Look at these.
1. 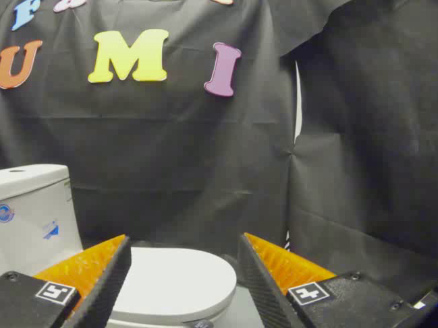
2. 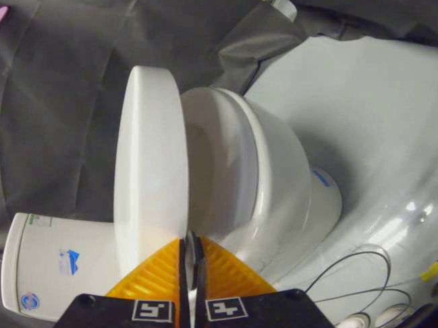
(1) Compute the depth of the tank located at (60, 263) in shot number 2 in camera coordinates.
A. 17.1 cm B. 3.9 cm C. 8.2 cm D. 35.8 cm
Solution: D. 35.8 cm
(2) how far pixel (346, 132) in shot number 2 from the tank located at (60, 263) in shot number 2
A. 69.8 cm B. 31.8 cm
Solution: A. 69.8 cm
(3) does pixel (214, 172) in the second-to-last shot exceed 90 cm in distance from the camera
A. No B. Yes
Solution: B. Yes
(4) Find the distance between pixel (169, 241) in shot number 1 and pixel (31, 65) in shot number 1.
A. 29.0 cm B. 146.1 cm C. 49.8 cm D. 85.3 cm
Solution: B. 146.1 cm
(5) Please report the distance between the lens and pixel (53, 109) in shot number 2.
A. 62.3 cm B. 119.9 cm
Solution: A. 62.3 cm
